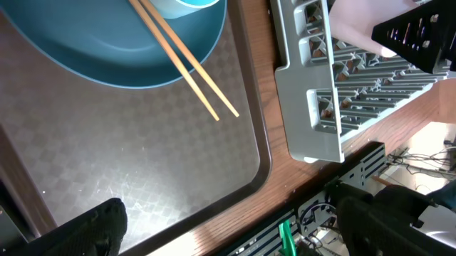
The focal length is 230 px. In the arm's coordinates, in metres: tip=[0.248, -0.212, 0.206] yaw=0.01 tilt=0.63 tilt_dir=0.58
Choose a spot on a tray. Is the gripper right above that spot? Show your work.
Tray: pixel (132, 145)
Spot straight below the gripper: (136, 135)
Error right in the image: about -0.005 m
Error up in the image: about -0.011 m
Image right, in the arm's axes = (cos(yaw), sin(yaw)) = (cos(0.01), sin(0.01)) = (1.000, 0.010)
Image up, in the arm's axes = (-sin(yaw), cos(yaw)) = (-0.010, 1.000)
Move = error right * image right + error up * image up = -0.005 * (1.000, 0.010) + (-0.011) * (-0.010, 1.000) = (-0.005, -0.011) m
Goal = tip + move = (0.248, -0.212) + (-0.005, -0.011) = (0.243, -0.223) m
Length of the move = sqrt((-0.005)^2 + (-0.011)^2) = 0.012 m
Lined up (within 0.02 m)? 0.012 < 0.02, so yes
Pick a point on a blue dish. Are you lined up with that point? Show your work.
Blue dish: pixel (90, 34)
Spot straight below the gripper: (136, 135)
Error right in the image: about -0.041 m
Error up in the image: about 0.109 m
Image right, in the arm's axes = (cos(yaw), sin(yaw)) = (cos(0.01), sin(0.01)) = (1.000, 0.010)
Image up, in the arm's axes = (-sin(yaw), cos(yaw)) = (-0.010, 1.000)
Move = error right * image right + error up * image up = -0.041 * (1.000, 0.010) + 0.109 * (-0.010, 1.000) = (-0.042, 0.109) m
Goal = tip + move = (0.248, -0.212) + (-0.042, 0.109) = (0.206, -0.103) m
Length of the move = sqrt((-0.042)^2 + 0.109^2) = 0.117 m
Lined up (within 0.02 m)? 0.117 >= 0.02, so no
